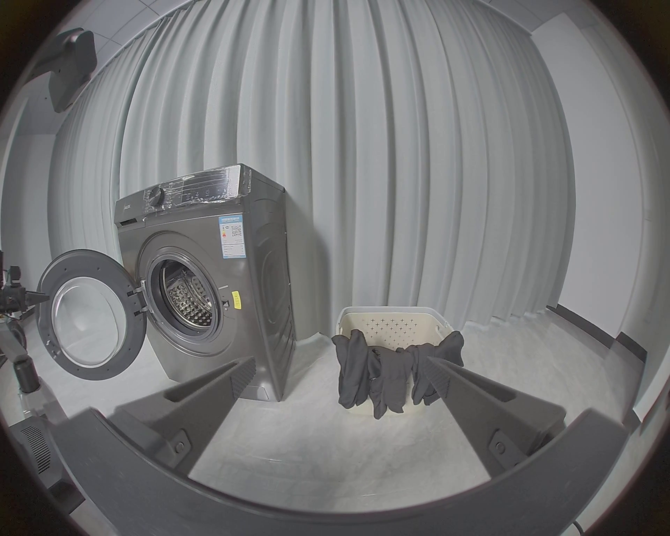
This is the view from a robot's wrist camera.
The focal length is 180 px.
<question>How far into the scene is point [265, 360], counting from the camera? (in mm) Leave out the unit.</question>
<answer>538</answer>
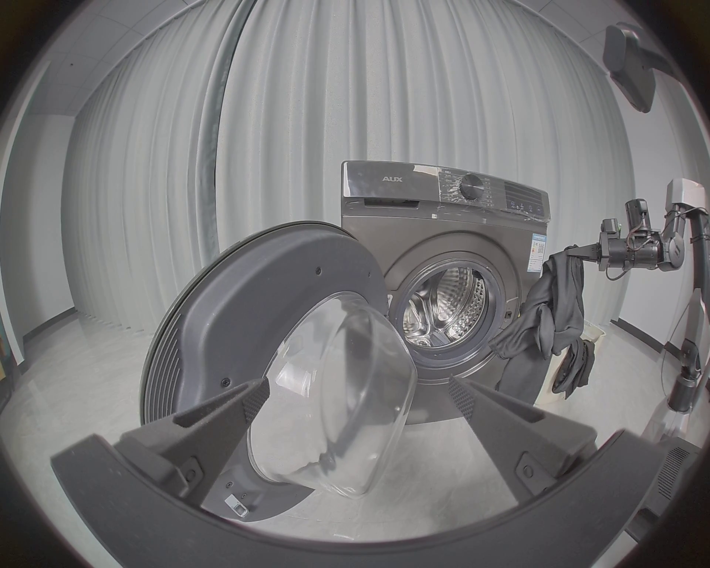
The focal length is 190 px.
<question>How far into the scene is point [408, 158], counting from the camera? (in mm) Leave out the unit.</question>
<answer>804</answer>
